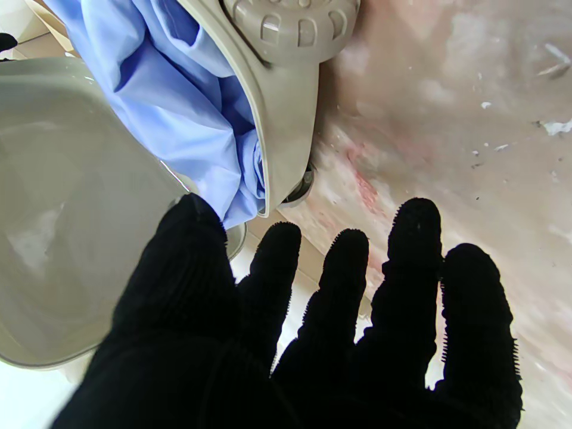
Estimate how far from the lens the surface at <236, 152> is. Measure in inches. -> approx. 8 inches
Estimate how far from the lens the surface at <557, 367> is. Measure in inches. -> approx. 9 inches
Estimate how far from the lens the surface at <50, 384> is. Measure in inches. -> approx. 16 inches
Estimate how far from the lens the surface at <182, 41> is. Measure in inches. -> approx. 6 inches
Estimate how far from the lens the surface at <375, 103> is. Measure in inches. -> approx. 7 inches
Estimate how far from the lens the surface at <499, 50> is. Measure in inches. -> approx. 5 inches
